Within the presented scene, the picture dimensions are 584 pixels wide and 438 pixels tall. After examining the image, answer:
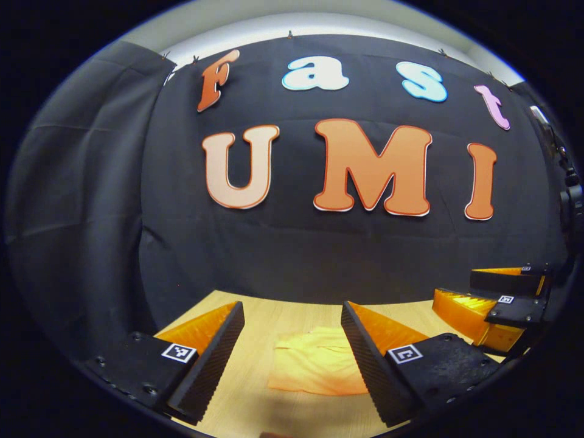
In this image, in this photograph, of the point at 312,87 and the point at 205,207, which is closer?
the point at 312,87

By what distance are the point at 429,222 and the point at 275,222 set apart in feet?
1.713

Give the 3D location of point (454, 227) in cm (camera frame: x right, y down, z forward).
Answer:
(57.5, 2.9, 51.0)

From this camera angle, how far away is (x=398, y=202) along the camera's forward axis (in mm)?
537

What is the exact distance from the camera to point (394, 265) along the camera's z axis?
0.582 meters

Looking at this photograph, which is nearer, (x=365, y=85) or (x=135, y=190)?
(x=365, y=85)

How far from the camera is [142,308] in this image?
0.569 m

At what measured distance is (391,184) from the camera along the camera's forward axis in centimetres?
53.5

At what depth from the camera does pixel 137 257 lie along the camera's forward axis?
2.053 feet

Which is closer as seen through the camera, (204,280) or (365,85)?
(365,85)

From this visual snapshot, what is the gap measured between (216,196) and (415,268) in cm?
77.0

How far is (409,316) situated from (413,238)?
1.064ft

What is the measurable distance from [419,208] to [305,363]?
60.5cm

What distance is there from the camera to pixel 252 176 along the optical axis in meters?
0.623

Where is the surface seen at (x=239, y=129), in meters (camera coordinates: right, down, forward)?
(-0.187, -0.364, 0.609)

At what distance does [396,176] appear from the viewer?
1.723 ft

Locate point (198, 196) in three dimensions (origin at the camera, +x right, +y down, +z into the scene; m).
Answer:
(-0.357, -0.101, 0.680)

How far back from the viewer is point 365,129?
0.531 m

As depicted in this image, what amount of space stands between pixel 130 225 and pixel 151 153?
14.62 inches

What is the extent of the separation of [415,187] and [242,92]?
73.9 cm

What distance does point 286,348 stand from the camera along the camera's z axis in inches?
16.35
